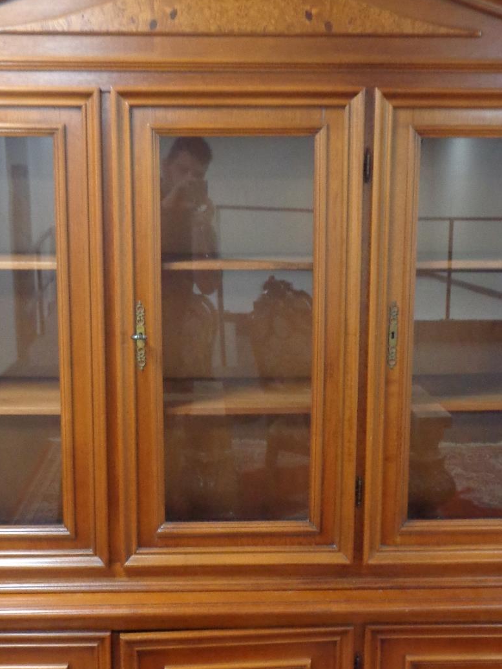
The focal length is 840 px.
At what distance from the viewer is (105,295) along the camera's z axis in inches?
60.6

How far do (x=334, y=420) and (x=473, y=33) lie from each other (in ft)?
2.43

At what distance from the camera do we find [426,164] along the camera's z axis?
157 centimetres

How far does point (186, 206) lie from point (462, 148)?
526 millimetres

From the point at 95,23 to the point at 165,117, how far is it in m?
0.20

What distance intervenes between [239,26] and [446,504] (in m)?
0.98

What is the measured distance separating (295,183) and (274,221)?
0.26 ft

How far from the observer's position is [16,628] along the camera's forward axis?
1.56 m

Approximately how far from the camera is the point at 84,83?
150cm

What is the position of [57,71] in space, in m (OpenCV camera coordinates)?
(-0.34, -0.46, 1.50)

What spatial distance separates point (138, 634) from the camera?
61.8 inches

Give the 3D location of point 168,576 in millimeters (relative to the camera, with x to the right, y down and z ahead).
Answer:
(-160, 467, 1592)

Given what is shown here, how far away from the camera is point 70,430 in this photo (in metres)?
1.57

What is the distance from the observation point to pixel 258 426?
164cm

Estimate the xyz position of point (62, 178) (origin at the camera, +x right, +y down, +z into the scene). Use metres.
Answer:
(-0.34, -0.28, 1.51)

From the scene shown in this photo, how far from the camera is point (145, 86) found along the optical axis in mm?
1500

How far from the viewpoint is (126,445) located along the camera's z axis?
1565 mm

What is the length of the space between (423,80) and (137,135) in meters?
0.52
